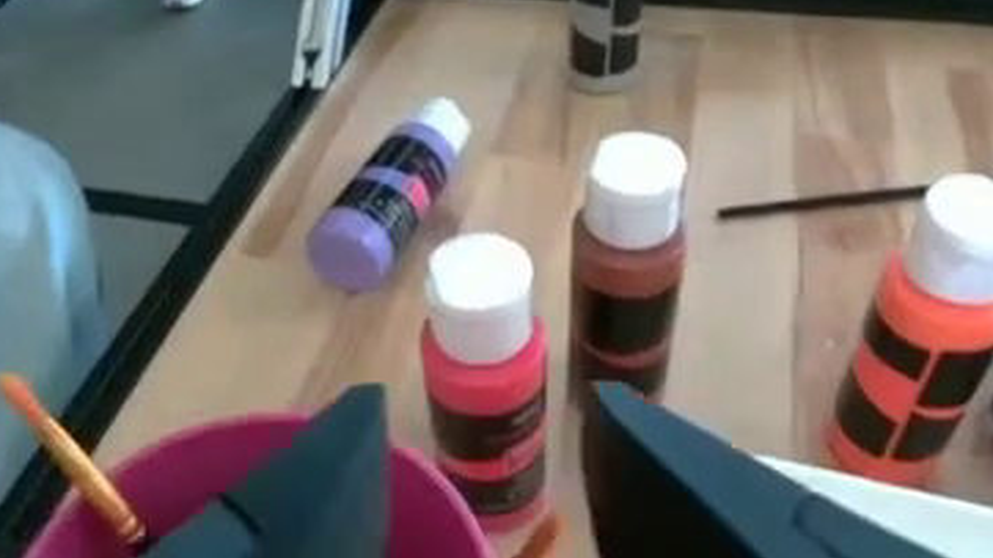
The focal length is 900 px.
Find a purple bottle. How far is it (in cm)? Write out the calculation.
Location: (383, 196)
Edge pixels: (359, 169), (425, 218)
Span in the image = √((425 - 359)² + (218 - 169)²) = 82 px
Physical span ≈ 3.3 cm
Depth = focal length × physical span / span in the image = 900 × 3.3 / 82 = 36.2 cm
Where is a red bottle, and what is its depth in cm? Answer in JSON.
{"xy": [485, 372], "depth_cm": 22.8}
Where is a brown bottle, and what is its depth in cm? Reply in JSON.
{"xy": [631, 262], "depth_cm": 25.4}
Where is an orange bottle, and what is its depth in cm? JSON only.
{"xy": [936, 328], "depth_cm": 23.2}
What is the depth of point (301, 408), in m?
0.319
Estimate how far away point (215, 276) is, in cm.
37.3
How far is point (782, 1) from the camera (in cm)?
48.2
